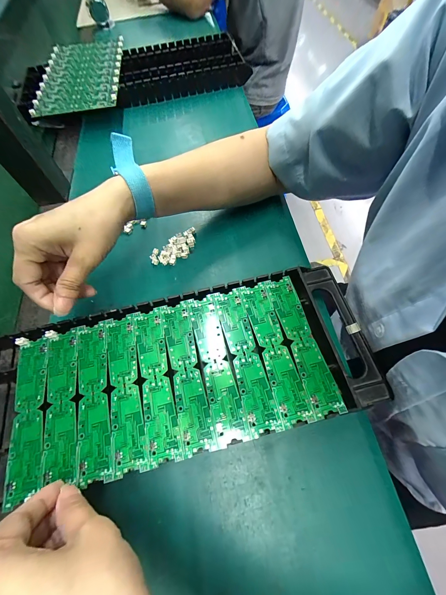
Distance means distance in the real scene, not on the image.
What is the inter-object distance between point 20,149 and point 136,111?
244mm

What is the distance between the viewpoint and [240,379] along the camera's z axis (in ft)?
0.685

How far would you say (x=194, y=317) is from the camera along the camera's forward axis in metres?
0.234

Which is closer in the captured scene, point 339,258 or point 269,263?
point 269,263

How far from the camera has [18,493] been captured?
0.591 ft

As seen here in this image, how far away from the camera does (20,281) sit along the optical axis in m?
0.198

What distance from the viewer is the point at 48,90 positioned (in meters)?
0.425

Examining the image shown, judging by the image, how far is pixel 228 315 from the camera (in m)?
0.235

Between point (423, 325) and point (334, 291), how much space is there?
0.096 m

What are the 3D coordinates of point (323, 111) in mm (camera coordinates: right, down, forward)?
(87, -160, 217)

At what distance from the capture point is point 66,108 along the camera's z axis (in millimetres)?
397

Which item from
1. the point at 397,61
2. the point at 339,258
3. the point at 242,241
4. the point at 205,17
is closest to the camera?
the point at 397,61

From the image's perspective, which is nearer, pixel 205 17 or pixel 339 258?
pixel 205 17

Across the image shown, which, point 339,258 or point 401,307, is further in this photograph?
point 339,258

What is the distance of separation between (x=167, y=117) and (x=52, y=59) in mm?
238

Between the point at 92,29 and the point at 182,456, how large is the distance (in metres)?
0.908

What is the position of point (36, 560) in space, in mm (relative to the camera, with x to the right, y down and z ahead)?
(-84, 118, 114)

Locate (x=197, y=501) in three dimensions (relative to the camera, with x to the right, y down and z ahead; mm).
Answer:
(-20, 163, 201)

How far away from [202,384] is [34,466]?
0.136 meters

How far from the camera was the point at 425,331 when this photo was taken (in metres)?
0.164

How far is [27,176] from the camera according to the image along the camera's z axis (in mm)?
318

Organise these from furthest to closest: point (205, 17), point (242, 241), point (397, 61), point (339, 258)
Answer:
point (339, 258) → point (205, 17) → point (242, 241) → point (397, 61)
